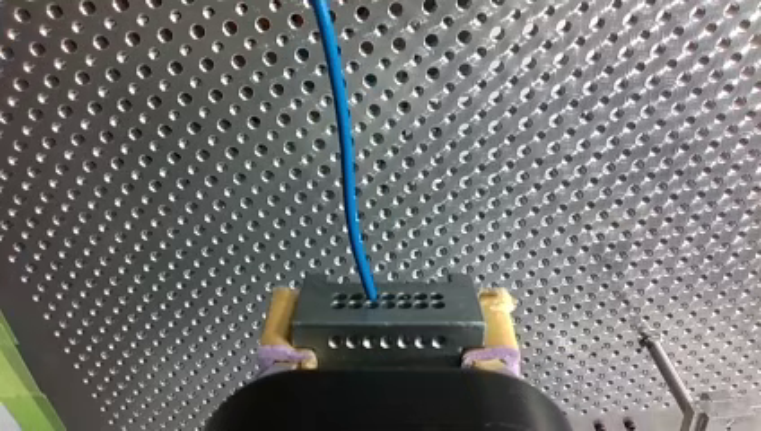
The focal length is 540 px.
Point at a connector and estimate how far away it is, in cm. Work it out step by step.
Position in the image: (386, 318)
Edges: (291, 322), (481, 322)
Size in the image = 481 - 291 = 190 px
Physical size: about 3.9 cm
Depth = focal length * physical size / size in the image = 540 * 3.9 / 190 = 11.1 cm
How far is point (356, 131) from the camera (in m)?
0.363
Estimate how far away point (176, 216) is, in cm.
39.9
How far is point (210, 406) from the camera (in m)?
0.517
